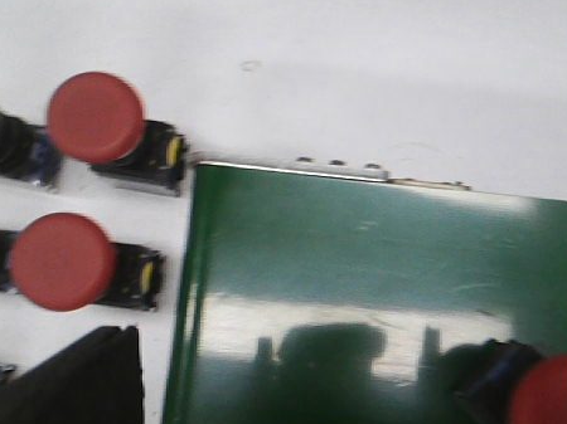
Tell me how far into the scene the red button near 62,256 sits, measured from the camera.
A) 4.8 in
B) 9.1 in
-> B)
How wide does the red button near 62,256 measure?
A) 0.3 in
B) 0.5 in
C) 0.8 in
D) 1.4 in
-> D)
